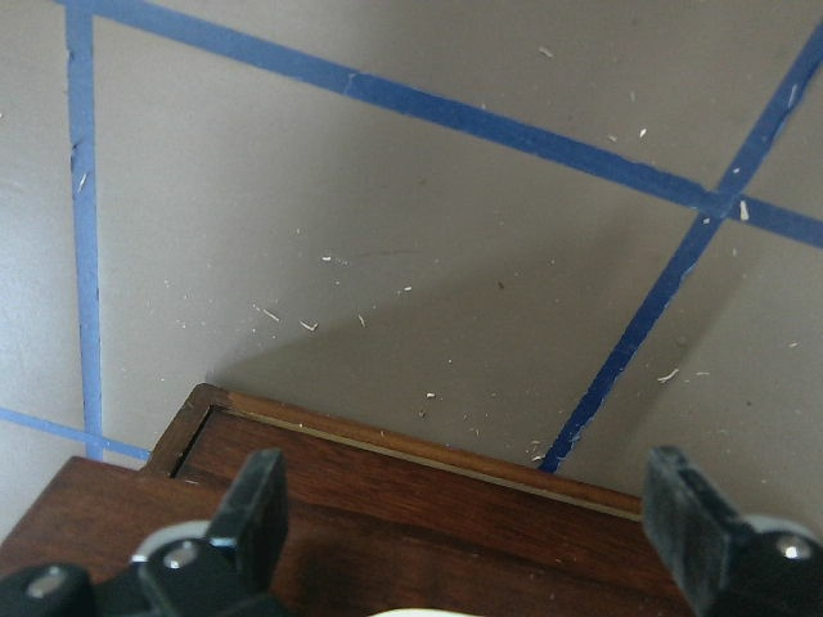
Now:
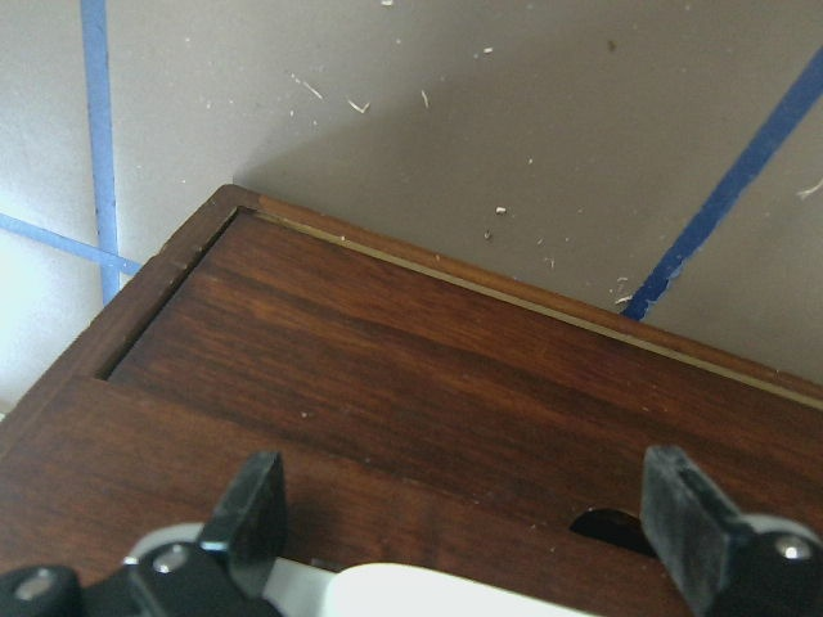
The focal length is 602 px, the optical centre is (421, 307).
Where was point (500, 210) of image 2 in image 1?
[430, 395]
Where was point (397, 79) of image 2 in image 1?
[339, 307]
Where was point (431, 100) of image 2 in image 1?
[367, 321]
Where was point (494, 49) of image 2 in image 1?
[412, 288]
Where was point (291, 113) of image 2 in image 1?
[253, 330]
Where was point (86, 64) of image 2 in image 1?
[79, 298]
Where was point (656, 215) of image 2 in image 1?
[554, 396]
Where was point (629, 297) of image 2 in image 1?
[542, 456]
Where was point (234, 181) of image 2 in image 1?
[206, 380]
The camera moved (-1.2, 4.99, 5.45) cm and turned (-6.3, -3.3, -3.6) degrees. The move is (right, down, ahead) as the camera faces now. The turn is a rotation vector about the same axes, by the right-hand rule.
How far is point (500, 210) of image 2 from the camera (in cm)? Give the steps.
Match in image 1: (430, 395)
Lens distortion: small
Without the rotation = (430, 395) rotated by (6.3, 3.3, 3.6) degrees = (461, 330)
Parallax in y = 330 - 210 = 120 px
Pixels from centre = 330 - 307 = 23 px
Depth = (focal length × move down - pixels from centre × move ahead) / parallax = (602 × 4.99 - 23 × 5.45) / 120 = (3003.98 - 125.35) / 120 = 2878.63 / 120 = 24.0 cm
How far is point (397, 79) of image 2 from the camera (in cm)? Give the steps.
Match in image 1: (339, 307)
Lens distortion: small
Without the rotation = (339, 307) rotated by (6.3, 3.3, 3.6) degrees = (376, 237)
Parallax in y = 237 - 79 = 158 px
Pixels from centre = 237 - 307 = -70 px
Depth = (focal length × move down - pixels from centre × move ahead) / parallax = (602 × 4.99 - (-70) × 5.45) / 158 = (3003.98 - (-381.5)) / 158 = 3385.48 / 158 = 21.4 cm
